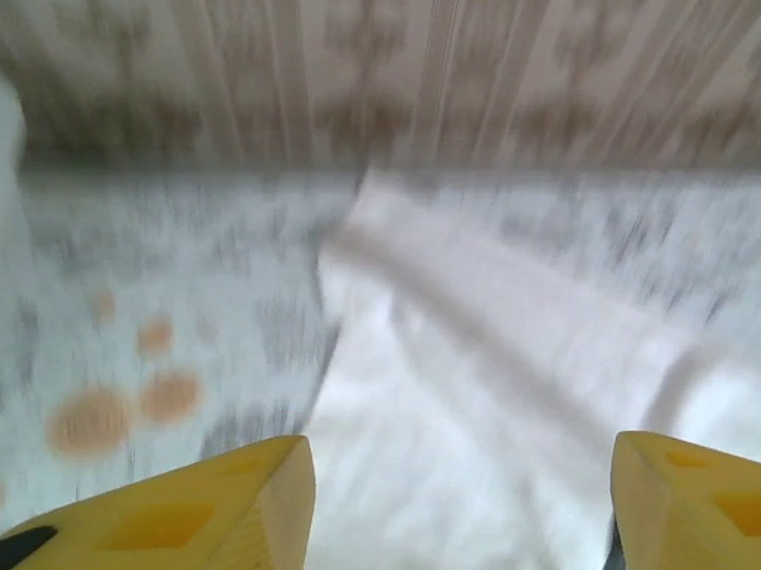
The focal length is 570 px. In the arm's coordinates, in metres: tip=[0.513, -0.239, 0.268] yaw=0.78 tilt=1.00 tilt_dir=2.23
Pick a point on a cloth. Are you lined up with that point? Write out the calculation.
Cloth: at (484, 381)
Going straight down, the gripper lands at: (380, 548)
Offset right in the picture ≈ 0.058 m
Offset up in the picture ≈ 0.092 m
Picture right, in the arm's axes = (cos(yaw), sin(yaw)) = (cos(0.78), sin(0.78)) = (0.711, 0.703)
Picture up, in the arm's axes = (-sin(yaw), cos(yaw)) = (-0.703, 0.711)
Move = offset right × picture right + offset up × picture up = 0.058 × (0.711, 0.703) + 0.092 × (-0.703, 0.711) = (-0.023, 0.106) m
Goal = tip + move = (0.513, -0.239) + (-0.023, 0.106) = (0.490, -0.133) m
Length of the move = √((-0.023)² + 0.106²) = 0.108 m
Lined up (within 0.02 m)? 0.108 ≥ 0.02, so no
